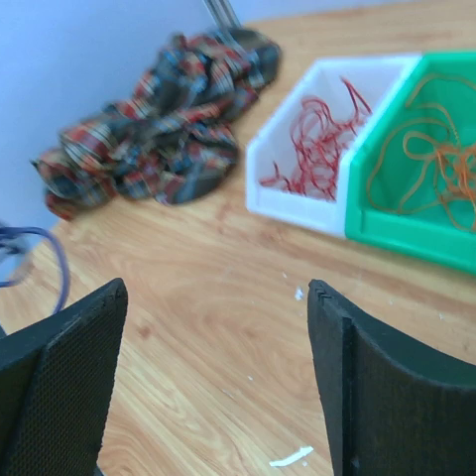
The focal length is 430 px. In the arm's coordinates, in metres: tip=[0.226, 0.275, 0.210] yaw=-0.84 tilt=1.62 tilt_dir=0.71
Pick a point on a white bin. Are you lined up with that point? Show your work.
White bin: at (374, 73)
Spot straight below the gripper: (366, 455)
Gap right in the image ~ 0.094 m
Gap up in the image ~ 0.321 m
Image right, in the arm's axes = (cos(yaw), sin(yaw)) = (cos(-0.84), sin(-0.84)) = (0.667, -0.745)
Image up, in the arm's axes = (-sin(yaw), cos(yaw)) = (0.745, 0.667)
Move = gap right * image right + gap up * image up = 0.094 * (0.667, -0.745) + 0.321 * (0.745, 0.667) = (0.302, 0.144) m
Goal = tip + move = (0.226, 0.275) + (0.302, 0.144) = (0.528, 0.419) m
Length of the move = sqrt(0.302**2 + 0.144**2) = 0.335 m
Lined up (within 0.02 m)? 0.335 >= 0.02, so no
